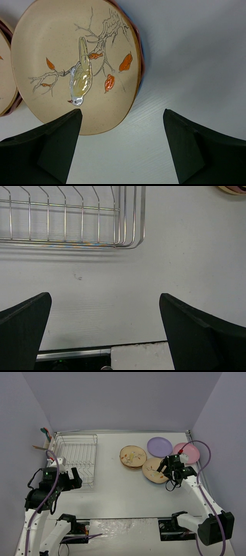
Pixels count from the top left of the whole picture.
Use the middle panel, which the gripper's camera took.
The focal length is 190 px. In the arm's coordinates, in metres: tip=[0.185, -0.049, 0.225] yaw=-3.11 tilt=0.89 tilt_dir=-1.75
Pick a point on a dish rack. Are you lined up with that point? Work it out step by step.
Dish rack: at (65, 215)
Where the gripper would land if lowered vertically: (81, 280)
Offset right in the picture ≈ -0.031 m
Offset up in the picture ≈ 0.123 m
Picture right, in the arm's axes = (cos(yaw), sin(yaw)) = (cos(-3.11), sin(-3.11)) = (-1.000, -0.032)
Picture up, in the arm's axes = (-sin(yaw), cos(yaw)) = (0.032, -1.000)
Move = offset right * picture right + offset up * picture up = -0.031 * (-1.000, -0.032) + 0.123 * (0.032, -1.000) = (0.035, -0.122) m
New position = tip + move = (0.185, -0.049) + (0.035, -0.122) = (0.220, -0.171) m
Length of the move = sqrt(0.035^2 + (-0.122)^2) = 0.127 m
Lined up (within 0.02 m)? 0.127 >= 0.02, so no
